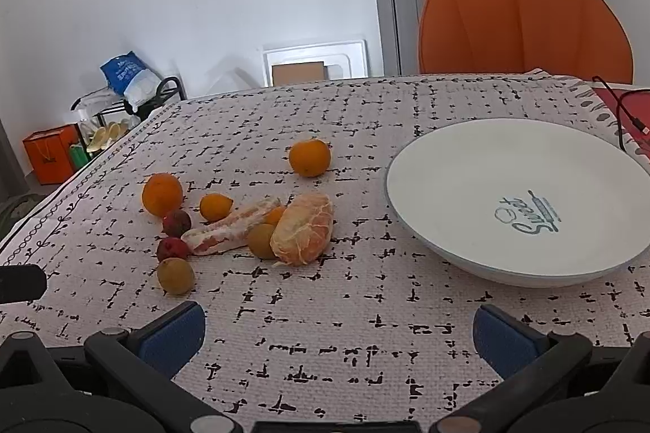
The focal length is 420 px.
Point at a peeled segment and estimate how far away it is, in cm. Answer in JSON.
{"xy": [301, 236], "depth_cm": 28.2}
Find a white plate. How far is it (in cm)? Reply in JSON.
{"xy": [520, 201], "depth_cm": 30.6}
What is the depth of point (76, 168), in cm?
209.4
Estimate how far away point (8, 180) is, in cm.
214.1
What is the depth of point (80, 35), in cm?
183.0
